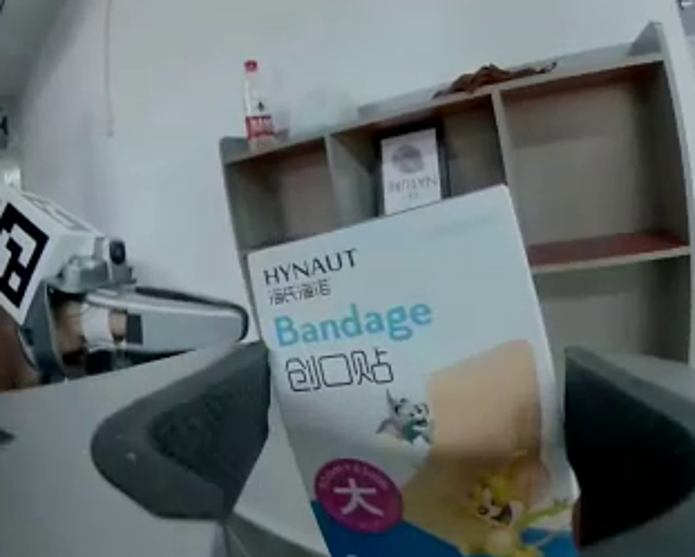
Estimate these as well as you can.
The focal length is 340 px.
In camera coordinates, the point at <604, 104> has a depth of 417 mm.
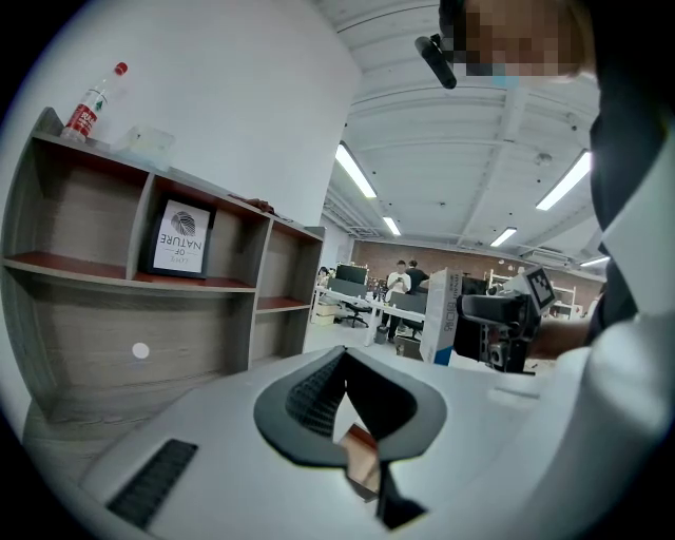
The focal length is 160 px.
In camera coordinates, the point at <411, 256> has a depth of 4493 mm.
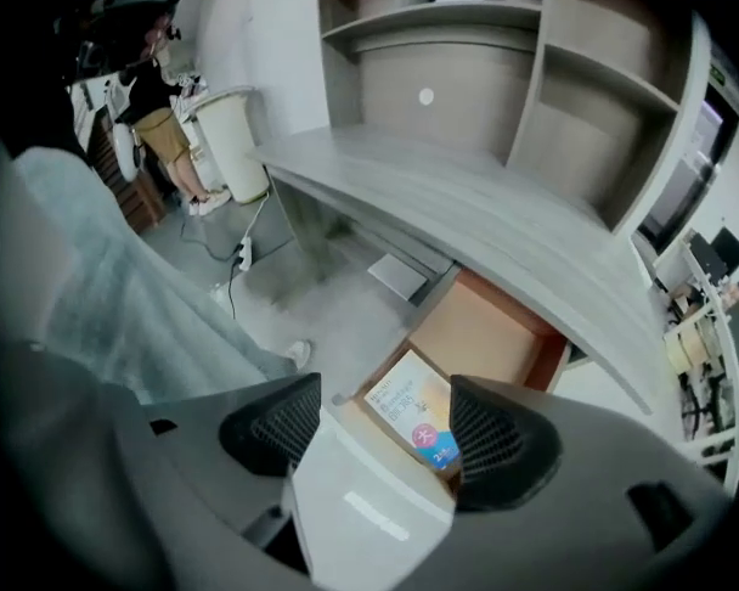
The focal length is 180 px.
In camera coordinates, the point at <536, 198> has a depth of 214 mm.
